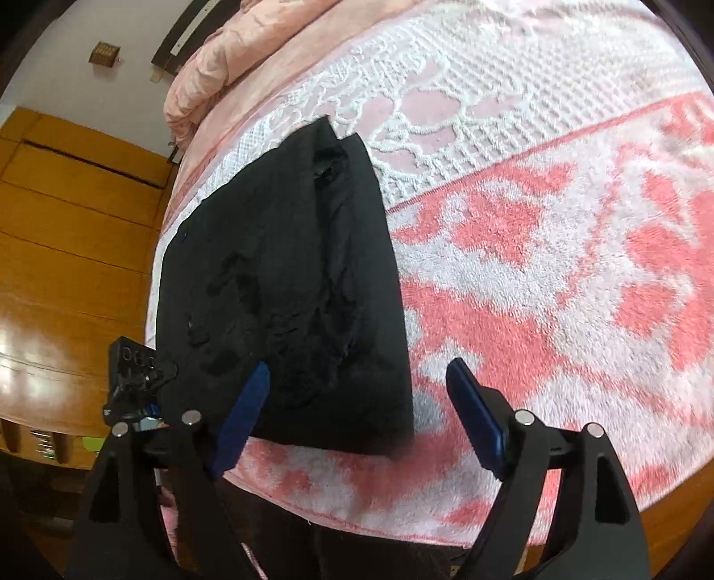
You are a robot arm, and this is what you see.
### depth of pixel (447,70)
Its depth is about 22.2 cm.

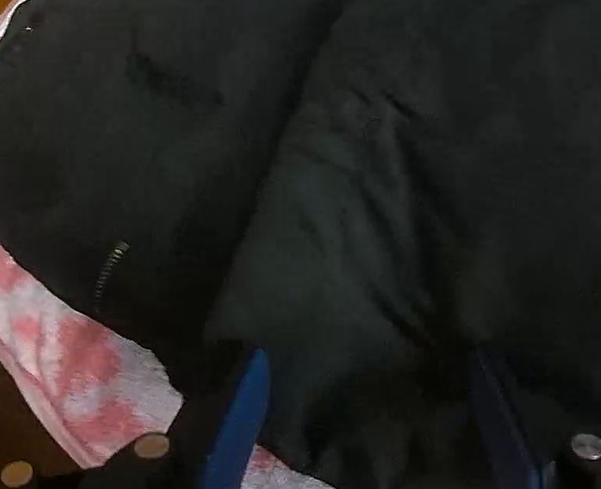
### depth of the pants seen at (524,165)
Its depth is about 14.3 cm.

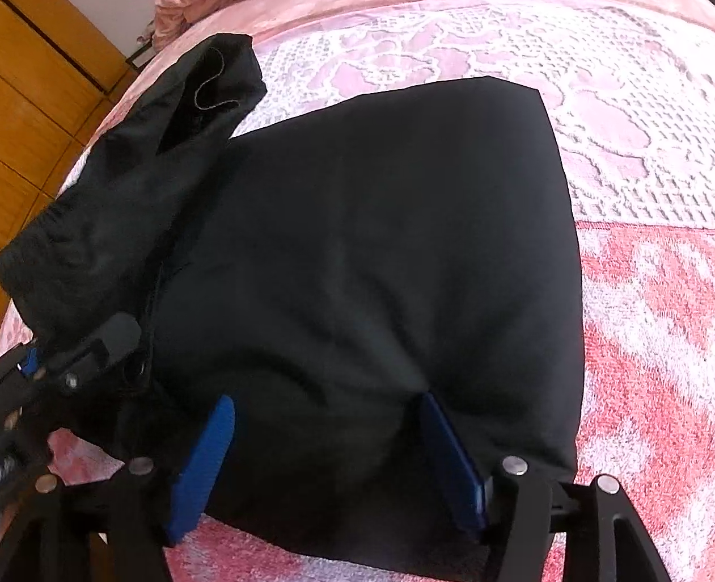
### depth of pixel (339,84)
Its depth is about 32.5 cm.

